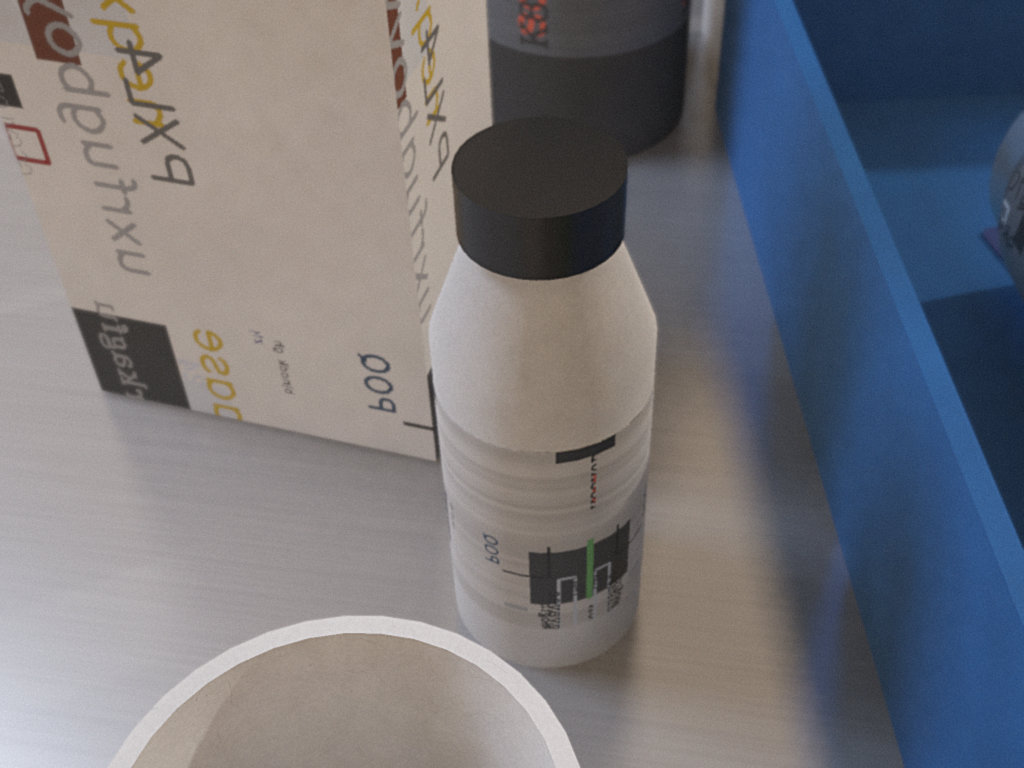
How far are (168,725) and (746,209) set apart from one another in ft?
0.892

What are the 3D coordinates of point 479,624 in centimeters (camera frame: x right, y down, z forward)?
(-0.7, 5.4, 27.8)

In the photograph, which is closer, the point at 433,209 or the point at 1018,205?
the point at 433,209

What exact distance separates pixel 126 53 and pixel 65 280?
7.9 cm

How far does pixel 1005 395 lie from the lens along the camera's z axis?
33.1 centimetres

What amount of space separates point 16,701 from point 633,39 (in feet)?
0.847

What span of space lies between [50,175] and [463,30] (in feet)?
0.338

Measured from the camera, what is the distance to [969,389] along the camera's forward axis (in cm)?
33.3

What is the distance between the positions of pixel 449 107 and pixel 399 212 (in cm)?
3.0

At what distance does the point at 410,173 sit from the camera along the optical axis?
26.4 centimetres

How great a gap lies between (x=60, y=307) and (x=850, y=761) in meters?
0.256

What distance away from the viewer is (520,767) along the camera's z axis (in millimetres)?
180

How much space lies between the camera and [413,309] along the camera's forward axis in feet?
0.943

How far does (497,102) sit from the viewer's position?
0.416 metres

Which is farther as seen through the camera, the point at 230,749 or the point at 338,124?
the point at 338,124

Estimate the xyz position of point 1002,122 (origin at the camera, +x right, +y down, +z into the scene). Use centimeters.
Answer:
(16.7, -8.9, 42.3)

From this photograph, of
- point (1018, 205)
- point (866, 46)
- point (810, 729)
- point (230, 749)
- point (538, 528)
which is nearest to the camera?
point (230, 749)

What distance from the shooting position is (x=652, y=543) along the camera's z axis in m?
0.303

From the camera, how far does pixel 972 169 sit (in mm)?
404

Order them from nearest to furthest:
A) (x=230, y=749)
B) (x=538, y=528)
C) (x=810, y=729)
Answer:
(x=230, y=749)
(x=538, y=528)
(x=810, y=729)

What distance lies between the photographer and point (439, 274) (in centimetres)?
29.7

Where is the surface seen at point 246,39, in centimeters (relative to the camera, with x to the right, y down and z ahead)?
(-5.3, -6.9, 24.9)
